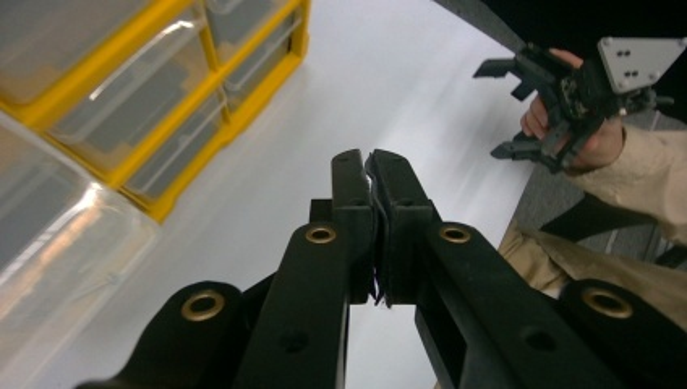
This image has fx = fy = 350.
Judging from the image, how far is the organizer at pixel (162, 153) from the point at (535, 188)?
1.277 meters.
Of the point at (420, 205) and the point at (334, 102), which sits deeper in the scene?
The point at (334, 102).
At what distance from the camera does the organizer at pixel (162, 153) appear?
0.285 meters.
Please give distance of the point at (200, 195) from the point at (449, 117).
0.328 meters.
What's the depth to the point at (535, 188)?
1.252 meters.
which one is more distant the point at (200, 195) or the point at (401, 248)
The point at (200, 195).
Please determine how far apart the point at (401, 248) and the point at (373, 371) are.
0.330 meters.
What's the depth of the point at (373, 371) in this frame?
0.367 meters.
